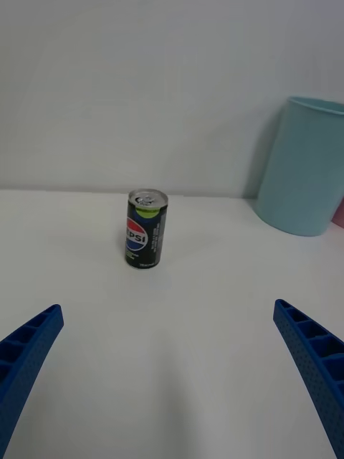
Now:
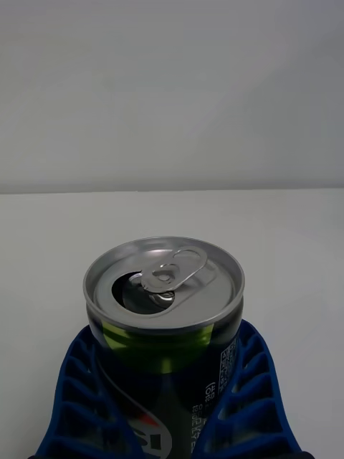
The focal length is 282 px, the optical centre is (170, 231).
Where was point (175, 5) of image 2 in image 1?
[149, 113]
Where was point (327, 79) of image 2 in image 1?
[216, 147]
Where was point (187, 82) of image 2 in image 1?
[153, 143]
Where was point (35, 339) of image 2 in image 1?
[91, 243]
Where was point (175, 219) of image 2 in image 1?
hidden
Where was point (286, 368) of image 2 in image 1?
[191, 252]
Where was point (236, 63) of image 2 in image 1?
[176, 137]
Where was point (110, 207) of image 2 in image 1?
[111, 202]
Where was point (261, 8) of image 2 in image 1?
[185, 118]
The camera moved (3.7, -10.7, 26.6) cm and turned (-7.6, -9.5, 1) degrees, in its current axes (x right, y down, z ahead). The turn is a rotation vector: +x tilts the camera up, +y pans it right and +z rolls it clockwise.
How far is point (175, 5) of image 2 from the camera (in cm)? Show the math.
Match in image 1: (149, 113)
Lens distortion: small
With the camera's turn undone = (149, 113) rotated by (7.6, 9.5, -1) degrees = (194, 66)
Disparity in y = 66 - 5 = 61 px
Pixels from centre = 66 - 231 = -165 px
Depth = (focal length * move down - pixels from centre * move ahead) / disparity = (282 * (-10.7) - (-165) * 26.6) / 61 = (-3017.4 - (-4389)) / 61 = 1371.6 / 61 = 22.5 cm
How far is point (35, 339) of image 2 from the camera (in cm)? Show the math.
Match in image 1: (91, 243)
Lens distortion: small
With the camera's turn undone = (91, 243) rotated by (7.6, 9.5, -1) degrees = (139, 207)
Disparity in y = 207 - 339 = -132 px
Pixels from centre = 207 - 231 = -24 px
Depth = (focal length * move down - pixels from centre * move ahead) / disparity = (282 * (-10.7) - (-24) * 26.6) / (-132) = (-3017.4 - (-638.4)) / (-132) = -2379 / (-132) = 18.0 cm
